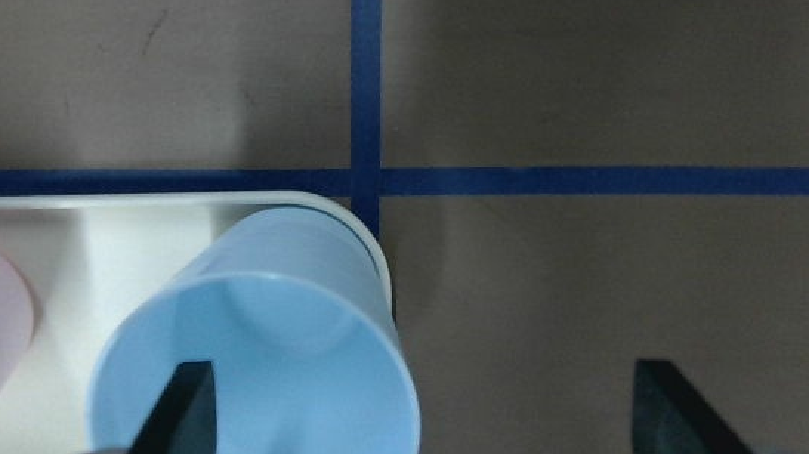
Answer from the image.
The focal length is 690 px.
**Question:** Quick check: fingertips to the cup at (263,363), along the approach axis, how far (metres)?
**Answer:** The cup at (263,363): 0.071 metres.

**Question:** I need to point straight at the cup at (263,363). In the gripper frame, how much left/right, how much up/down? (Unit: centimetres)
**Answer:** You'd move 5.2 centimetres left and 3.1 centimetres down.

